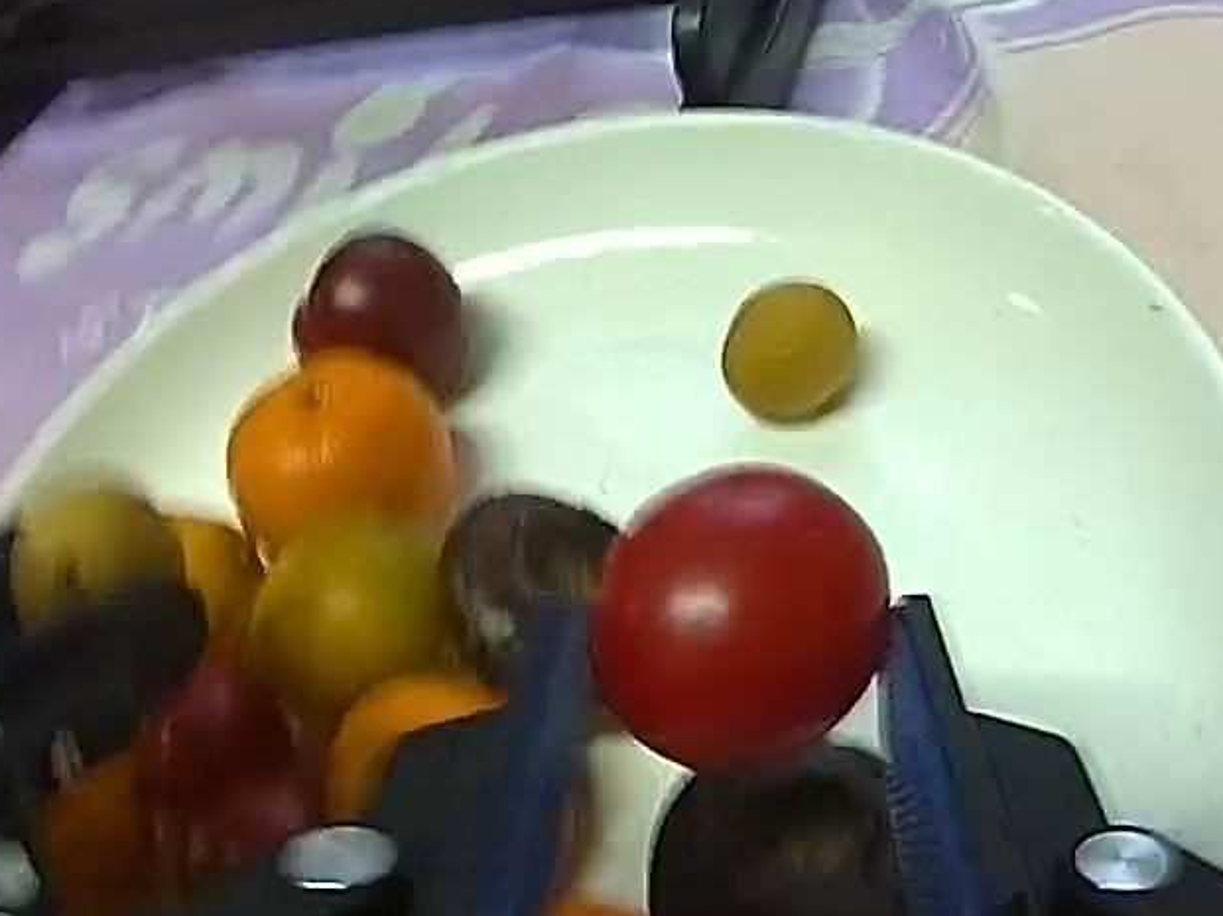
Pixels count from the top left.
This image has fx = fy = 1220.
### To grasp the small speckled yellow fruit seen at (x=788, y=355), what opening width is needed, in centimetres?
It measures about 2.6 cm.

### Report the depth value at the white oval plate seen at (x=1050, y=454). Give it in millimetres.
212 mm or so.

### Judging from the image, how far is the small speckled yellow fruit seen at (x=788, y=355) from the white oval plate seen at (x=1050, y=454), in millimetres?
I get 54 mm.

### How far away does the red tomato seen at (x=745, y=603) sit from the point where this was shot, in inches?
Roughly 4.1 in.

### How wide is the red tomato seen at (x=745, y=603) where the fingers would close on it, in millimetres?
Looks like 27 mm.

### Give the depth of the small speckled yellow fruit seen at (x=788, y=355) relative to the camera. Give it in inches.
It's about 9.2 in away.

